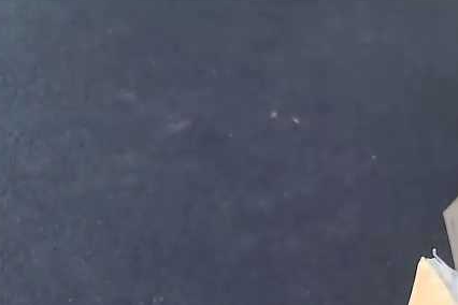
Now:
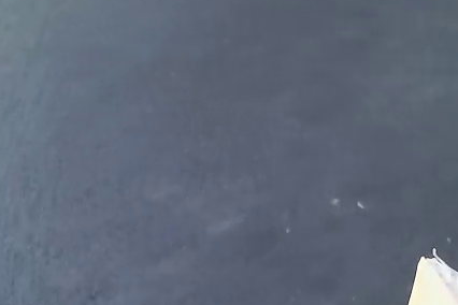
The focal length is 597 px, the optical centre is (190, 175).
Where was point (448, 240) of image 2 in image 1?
[374, 157]
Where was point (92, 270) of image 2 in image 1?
[57, 158]
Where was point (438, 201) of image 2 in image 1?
[365, 124]
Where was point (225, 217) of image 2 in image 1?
[176, 120]
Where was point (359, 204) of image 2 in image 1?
[295, 120]
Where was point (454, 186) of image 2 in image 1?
[381, 114]
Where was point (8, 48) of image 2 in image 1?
out of view
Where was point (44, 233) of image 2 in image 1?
[16, 126]
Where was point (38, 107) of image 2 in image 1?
[17, 23]
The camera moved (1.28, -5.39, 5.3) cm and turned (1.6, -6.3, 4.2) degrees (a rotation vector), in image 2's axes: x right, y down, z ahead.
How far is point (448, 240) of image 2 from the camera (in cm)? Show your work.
Match in image 1: (374, 157)
Lens distortion: too large to triangulate
Depth by eye ≈ 34.4 cm
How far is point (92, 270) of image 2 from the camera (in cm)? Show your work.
Match in image 1: (57, 158)
Lens distortion: small
Without the rotation = (57, 158) rotated by (-1.6, 6.3, -4.2) degrees = (124, 182)
Shift in y = 182 - 270 = -88 px
Pixels from centre = 182 - 175 = 7 px
Depth = (focal length · move down - pixels from centre · move ahead) / shift = (597 · (-5.39) - 7 · 5.3) / (-88) = (-3217.83 - 37.1) / (-88) = -3254.93 / (-88) = 37.0 cm
